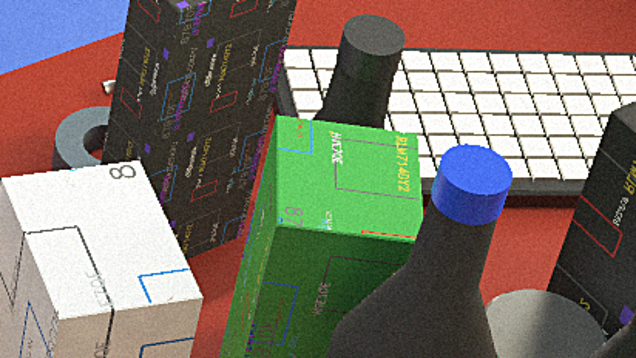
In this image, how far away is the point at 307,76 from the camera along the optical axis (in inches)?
57.08

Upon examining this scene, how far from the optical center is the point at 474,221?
0.980m

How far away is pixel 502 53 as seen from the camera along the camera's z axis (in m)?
1.507

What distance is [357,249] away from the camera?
3.497 ft

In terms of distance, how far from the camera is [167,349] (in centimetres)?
110.9

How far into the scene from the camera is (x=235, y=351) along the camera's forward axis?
1148 mm

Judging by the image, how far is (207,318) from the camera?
1.311m

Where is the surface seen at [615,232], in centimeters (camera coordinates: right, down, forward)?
(14.6, 2.6, 119.5)

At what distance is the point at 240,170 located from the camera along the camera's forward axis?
131.7cm

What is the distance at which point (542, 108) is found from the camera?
146.9cm
